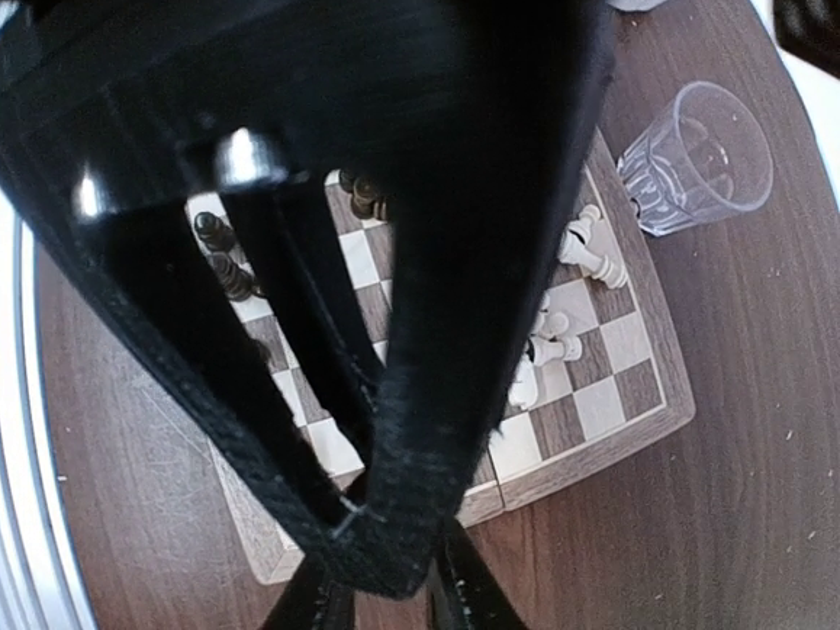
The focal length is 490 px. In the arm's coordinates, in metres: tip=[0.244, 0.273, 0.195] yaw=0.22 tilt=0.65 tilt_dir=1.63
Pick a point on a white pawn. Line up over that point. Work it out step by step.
White pawn: at (567, 347)
Spot straight below the gripper: (391, 541)
Offset right in the picture ≈ 0.116 m
Offset up in the picture ≈ 0.051 m
Picture right, in the arm's axes = (cos(yaw), sin(yaw)) = (cos(0.22), sin(0.22)) = (0.976, 0.218)
Picture up, in the arm's axes = (-sin(yaw), cos(yaw)) = (-0.218, 0.976)
Move = offset right × picture right + offset up × picture up = 0.116 × (0.976, 0.218) + 0.051 × (-0.218, 0.976) = (0.102, 0.075) m
Target = tip + move = (0.244, 0.273) + (0.102, 0.075) = (0.346, 0.348) m
Length of the move = √(0.102² + 0.075²) = 0.127 m
Already lined up (within 0.02 m)? 0.127 ≥ 0.02, so no
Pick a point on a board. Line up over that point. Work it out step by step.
Board: at (602, 405)
Spot straight below the gripper: (391, 541)
Offset right in the picture ≈ 0.145 m
Offset up in the picture ≈ 0.016 m
Picture right, in the arm's axes = (cos(yaw), sin(yaw)) = (cos(0.22), sin(0.22)) = (0.976, 0.218)
Picture up, in the arm's axes = (-sin(yaw), cos(yaw)) = (-0.218, 0.976)
Move = offset right × picture right + offset up × picture up = 0.145 × (0.976, 0.218) + 0.016 × (-0.218, 0.976) = (0.138, 0.047) m
Target = tip + move = (0.244, 0.273) + (0.138, 0.047) = (0.382, 0.320) m
Length of the move = √(0.138² + 0.047²) = 0.146 m
Already lined up (within 0.02 m)? 0.146 ≥ 0.02, so no
